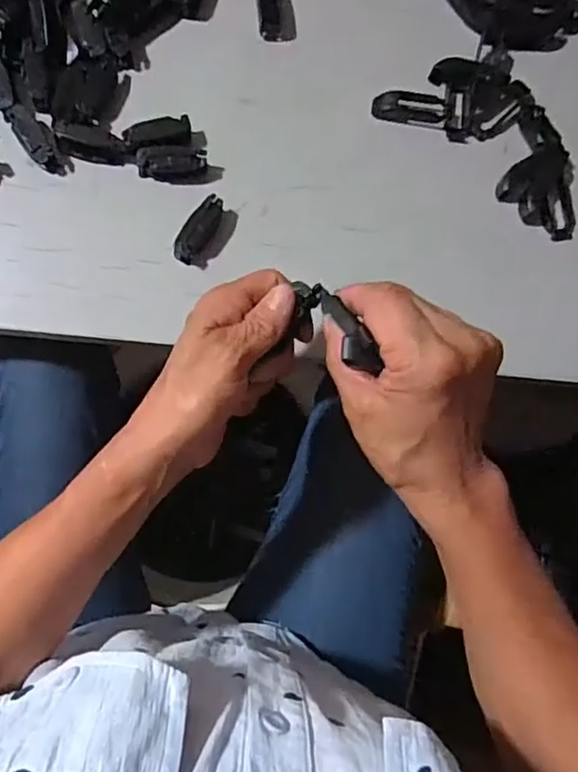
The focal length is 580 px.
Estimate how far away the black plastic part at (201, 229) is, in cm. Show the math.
Edge pixels: (220, 198), (179, 261)
Physical size ≈ 5.2 cm
Apparent size = √((220 − 179)² + (261 − 198)²) = 75 px
Depth = focal length × physical size / apparent size = 580 × 5.2 / 75 = 40.2 cm
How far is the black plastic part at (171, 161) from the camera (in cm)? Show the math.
Edge pixels: (136, 163), (207, 163)
Physical size ≈ 5.0 cm
Apparent size = 207 − 136 = 71 px
Depth = focal length × physical size / apparent size = 580 × 5.0 / 71 = 40.8 cm
